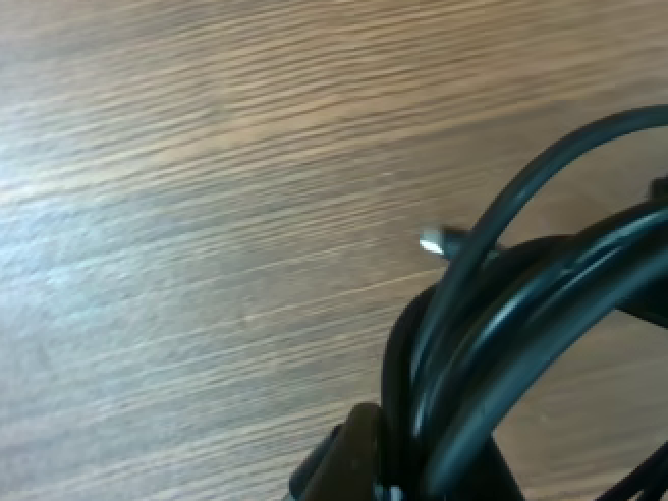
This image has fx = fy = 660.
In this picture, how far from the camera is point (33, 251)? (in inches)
9.1 inches

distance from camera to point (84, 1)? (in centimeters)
22.8 centimeters

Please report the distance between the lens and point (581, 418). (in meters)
0.215 meters

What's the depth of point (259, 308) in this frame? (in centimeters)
22.4 centimeters

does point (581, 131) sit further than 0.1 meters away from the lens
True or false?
true

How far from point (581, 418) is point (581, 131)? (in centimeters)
9.5 centimeters

